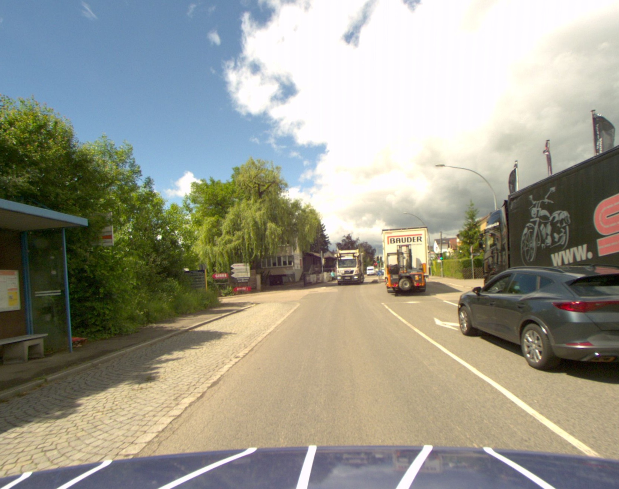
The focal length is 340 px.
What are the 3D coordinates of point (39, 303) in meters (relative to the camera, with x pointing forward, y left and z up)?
(7.53, 5.98, -1.33)

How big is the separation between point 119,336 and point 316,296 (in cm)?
1510

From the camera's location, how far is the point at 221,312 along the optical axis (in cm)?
1588

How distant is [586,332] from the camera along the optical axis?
12.7 feet

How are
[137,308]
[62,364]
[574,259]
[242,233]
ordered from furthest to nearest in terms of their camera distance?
[242,233]
[137,308]
[574,259]
[62,364]

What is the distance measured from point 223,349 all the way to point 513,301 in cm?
610

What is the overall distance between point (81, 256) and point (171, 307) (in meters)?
6.39

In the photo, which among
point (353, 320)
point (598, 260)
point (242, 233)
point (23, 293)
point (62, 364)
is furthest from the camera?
point (242, 233)

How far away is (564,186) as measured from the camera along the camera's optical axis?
9162 mm

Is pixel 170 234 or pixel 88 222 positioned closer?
pixel 88 222

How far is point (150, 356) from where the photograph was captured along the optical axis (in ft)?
24.7

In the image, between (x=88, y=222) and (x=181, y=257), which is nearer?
(x=88, y=222)

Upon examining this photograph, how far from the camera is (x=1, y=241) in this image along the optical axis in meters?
7.05

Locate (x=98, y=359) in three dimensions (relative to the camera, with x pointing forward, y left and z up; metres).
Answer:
(7.08, 4.48, -2.44)

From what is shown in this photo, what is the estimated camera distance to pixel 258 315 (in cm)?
1408

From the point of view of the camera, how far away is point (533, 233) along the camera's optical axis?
10473 millimetres

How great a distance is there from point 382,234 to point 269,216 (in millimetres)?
18376

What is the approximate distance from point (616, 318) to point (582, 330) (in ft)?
1.18

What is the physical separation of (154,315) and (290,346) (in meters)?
7.48

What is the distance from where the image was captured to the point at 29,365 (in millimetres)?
6673

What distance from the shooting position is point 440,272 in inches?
1736

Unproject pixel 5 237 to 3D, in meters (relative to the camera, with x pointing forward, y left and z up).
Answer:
(7.08, 6.20, 0.11)

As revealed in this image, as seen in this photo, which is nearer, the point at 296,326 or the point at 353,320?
the point at 296,326
